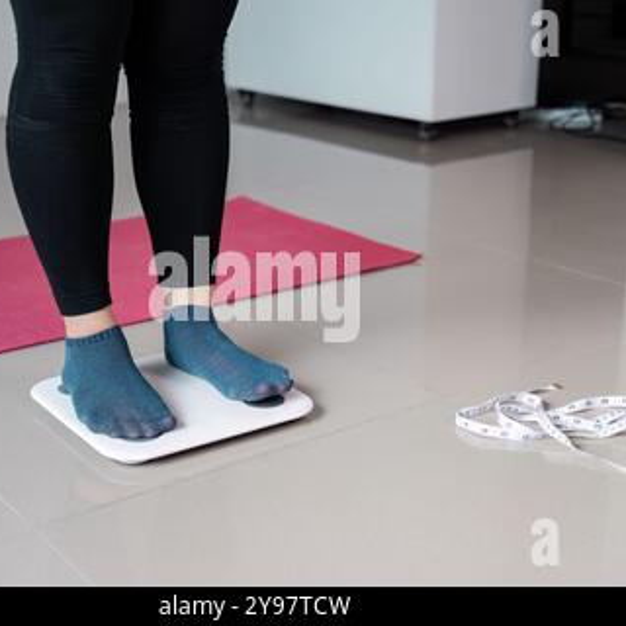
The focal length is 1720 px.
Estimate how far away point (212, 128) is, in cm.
231.4
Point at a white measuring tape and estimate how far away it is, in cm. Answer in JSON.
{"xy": [564, 419], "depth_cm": 232.0}
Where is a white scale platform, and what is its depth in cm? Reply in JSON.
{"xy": [184, 405], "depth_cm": 233.2}
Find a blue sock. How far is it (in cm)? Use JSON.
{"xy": [220, 357], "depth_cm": 236.1}
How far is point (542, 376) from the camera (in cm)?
250.1
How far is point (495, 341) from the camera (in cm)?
264.6
